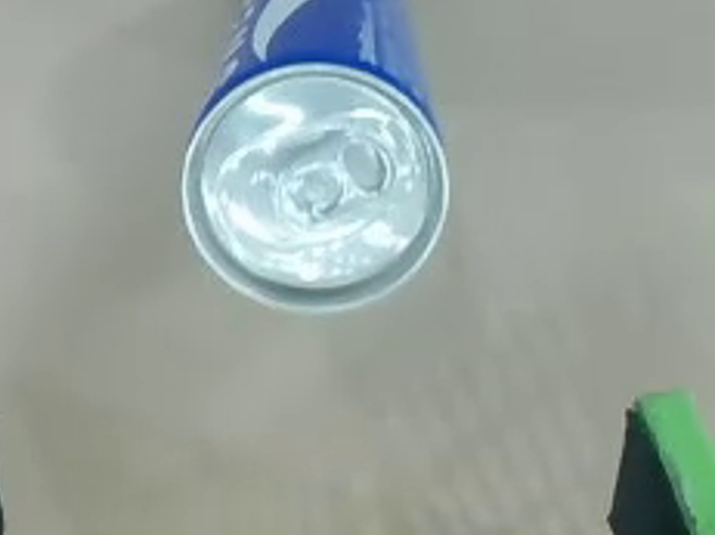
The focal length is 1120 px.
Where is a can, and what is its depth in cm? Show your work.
Location: (311, 156)
Opposite edges: (196, 126), (434, 126)
Apparent size = 434 - 196 = 238 px
True size ~ 4.6 cm
Depth = focal length * true size / apparent size = 1120 * 4.6 / 238 = 21.6 cm
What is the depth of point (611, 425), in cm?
37.4
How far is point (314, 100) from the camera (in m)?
0.212
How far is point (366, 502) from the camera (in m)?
0.392
